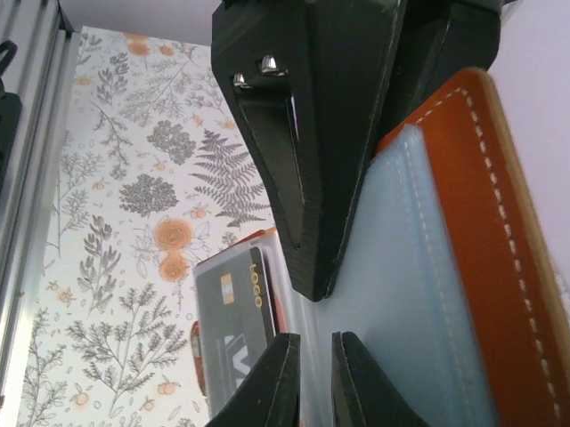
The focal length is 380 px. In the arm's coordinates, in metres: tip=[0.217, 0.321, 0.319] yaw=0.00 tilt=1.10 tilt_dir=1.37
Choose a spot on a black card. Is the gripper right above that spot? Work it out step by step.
Black card: at (237, 324)
Where the gripper would land: (298, 369)
Gap right in the image ≈ -0.015 m
Gap up in the image ≈ 0.021 m
Image right, in the arm's axes = (cos(yaw), sin(yaw)) = (cos(0.00), sin(0.00)) = (1.000, 0.000)
Image up, in the arm's axes = (-sin(yaw), cos(yaw)) = (0.000, 1.000)
Move = gap right × image right + gap up × image up = -0.015 × (1.000, 0.000) + 0.021 × (0.000, 1.000) = (-0.015, 0.021) m
Goal = tip + move = (0.217, 0.321) + (-0.015, 0.021) = (0.202, 0.342) m
Distance to move = √((-0.015)² + 0.021²) = 0.026 m
Lined up (within 0.02 m)? 0.026 ≥ 0.02, so no
